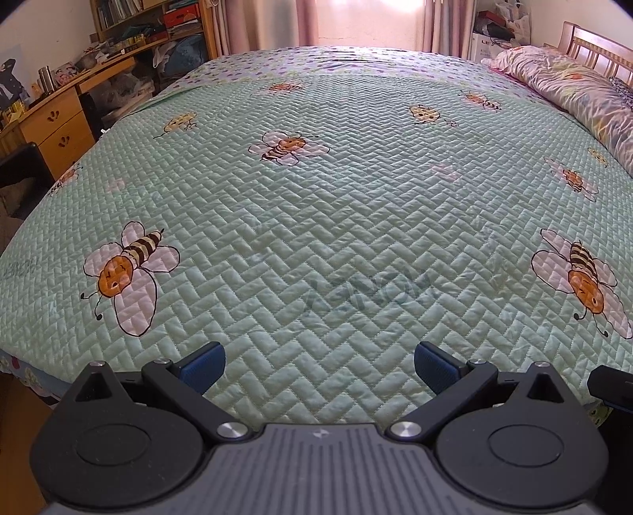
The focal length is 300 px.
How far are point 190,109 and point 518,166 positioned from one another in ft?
2.637

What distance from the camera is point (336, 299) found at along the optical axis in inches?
11.08

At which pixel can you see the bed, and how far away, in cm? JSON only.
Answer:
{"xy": [336, 59], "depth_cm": 101.1}

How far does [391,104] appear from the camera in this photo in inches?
23.92

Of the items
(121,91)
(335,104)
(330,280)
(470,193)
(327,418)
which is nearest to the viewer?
(327,418)

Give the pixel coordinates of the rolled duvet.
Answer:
(570, 91)

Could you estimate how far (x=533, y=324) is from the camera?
0.812ft

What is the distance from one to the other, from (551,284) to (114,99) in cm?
247.2

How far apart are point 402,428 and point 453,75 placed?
130.4 centimetres

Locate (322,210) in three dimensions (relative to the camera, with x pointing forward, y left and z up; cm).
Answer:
(35.7, -0.2, 7.8)

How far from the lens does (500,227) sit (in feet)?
1.081

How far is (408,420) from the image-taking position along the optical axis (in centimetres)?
6.5

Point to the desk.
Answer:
(59,118)

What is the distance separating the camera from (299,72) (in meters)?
0.878

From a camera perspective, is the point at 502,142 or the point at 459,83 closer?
the point at 502,142

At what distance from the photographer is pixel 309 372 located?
23.6 cm

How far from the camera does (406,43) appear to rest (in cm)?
188.0

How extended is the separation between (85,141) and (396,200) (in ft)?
5.418

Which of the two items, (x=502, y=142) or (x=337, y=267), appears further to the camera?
(x=502, y=142)

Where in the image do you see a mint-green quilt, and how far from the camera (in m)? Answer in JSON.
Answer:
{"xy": [316, 221], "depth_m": 0.347}

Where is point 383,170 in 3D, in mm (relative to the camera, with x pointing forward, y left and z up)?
(416, -93, 155)
